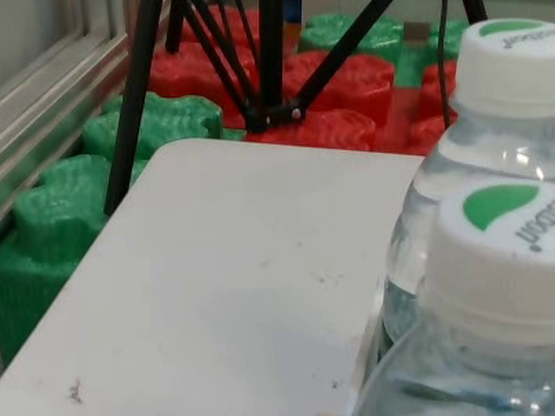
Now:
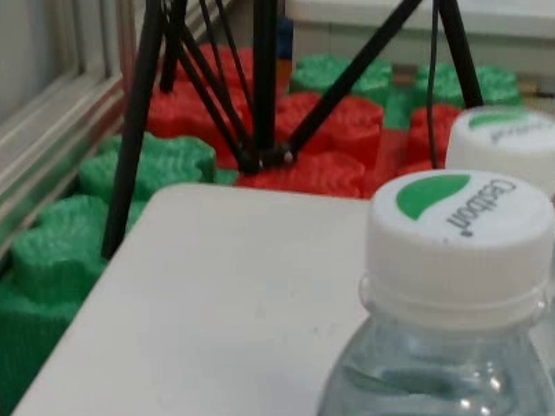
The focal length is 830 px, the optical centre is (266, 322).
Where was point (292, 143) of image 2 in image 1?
[300, 100]
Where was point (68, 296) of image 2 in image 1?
[70, 255]
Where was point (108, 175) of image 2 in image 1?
[111, 134]
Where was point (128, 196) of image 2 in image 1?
[130, 154]
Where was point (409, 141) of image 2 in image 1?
[421, 97]
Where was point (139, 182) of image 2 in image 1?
[143, 141]
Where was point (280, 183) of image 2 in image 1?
[288, 140]
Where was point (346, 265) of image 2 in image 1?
[354, 217]
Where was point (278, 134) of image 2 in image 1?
[286, 91]
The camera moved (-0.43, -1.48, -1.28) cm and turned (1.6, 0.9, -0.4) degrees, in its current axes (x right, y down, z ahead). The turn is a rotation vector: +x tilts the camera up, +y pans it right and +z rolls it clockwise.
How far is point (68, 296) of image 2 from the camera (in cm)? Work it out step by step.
Same point in image 1: (70, 255)
Lens distortion: small
With the camera's turn undone = (70, 255) rotated by (-1.6, -0.9, 0.4) degrees = (57, 277)
Parallax in y = 277 - 296 = -19 px
Pixels from centre = 277 - 322 = -45 px
Depth = (focal length * move down - pixels from centre * move ahead) / parallax = (830 * (-1.48) - (-45) * (-1.28)) / (-19) = (-1228.4 - 57.6) / (-19) = -1286 / (-19) = 67.7 cm
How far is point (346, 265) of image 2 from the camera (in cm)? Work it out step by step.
Same point in image 1: (354, 217)
Lens distortion: small
With the camera's turn undone = (354, 217) rotated by (-1.6, -0.9, 0.4) degrees = (341, 241)
Parallax in y = 241 - 265 = -24 px
Pixels from centre = 241 - 322 = -81 px
Depth = (focal length * move down - pixels from centre * move ahead) / parallax = (830 * (-1.48) - (-81) * (-1.28)) / (-24) = (-1228.4 - 103.68) / (-24) = -1332.08 / (-24) = 55.5 cm
